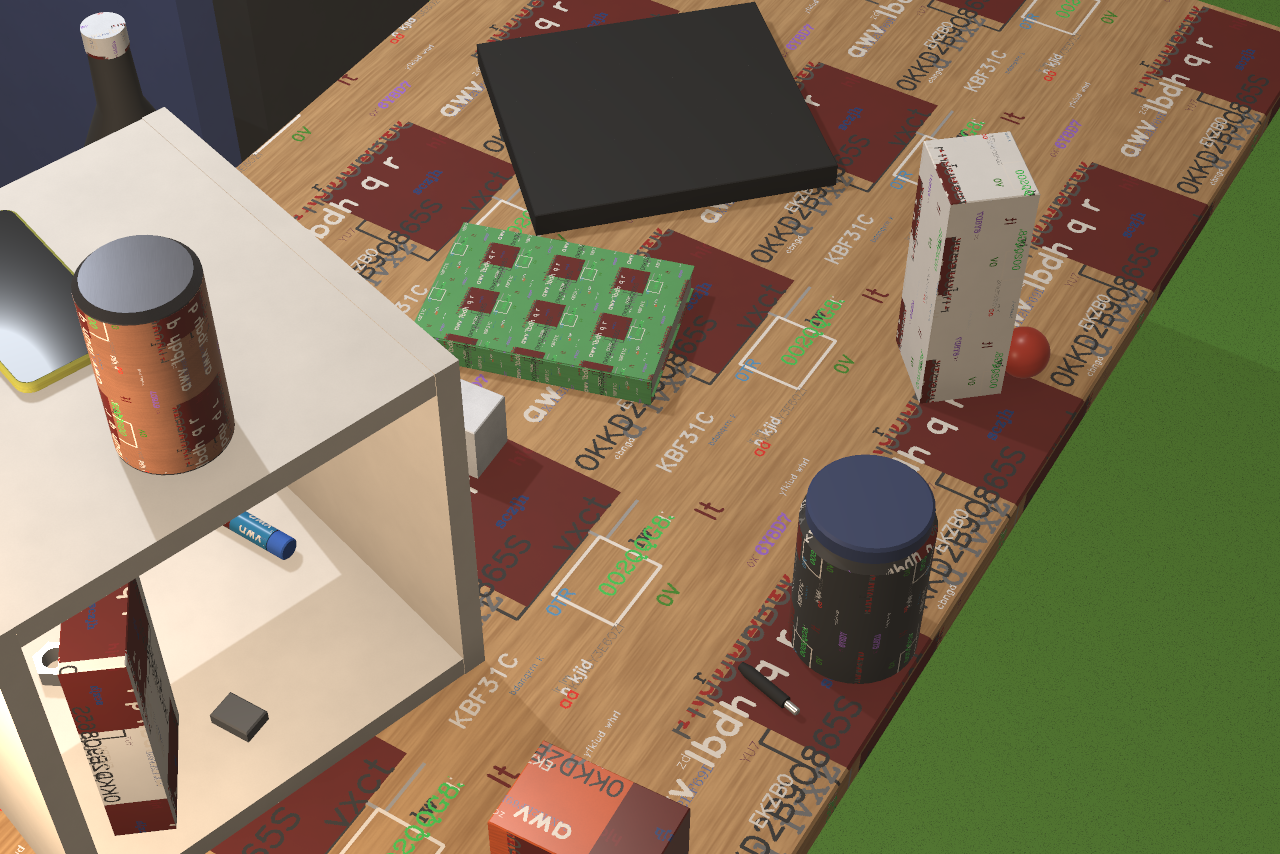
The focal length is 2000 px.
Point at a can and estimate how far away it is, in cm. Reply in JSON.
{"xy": [154, 353], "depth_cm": 101.4}
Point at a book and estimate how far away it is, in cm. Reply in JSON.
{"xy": [557, 311], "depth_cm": 155.3}
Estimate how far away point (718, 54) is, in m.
1.78
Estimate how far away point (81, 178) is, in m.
1.25
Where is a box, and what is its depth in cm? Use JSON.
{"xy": [652, 117], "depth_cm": 172.0}
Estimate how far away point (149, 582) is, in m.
1.38
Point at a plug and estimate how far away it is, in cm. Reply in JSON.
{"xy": [767, 687], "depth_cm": 133.5}
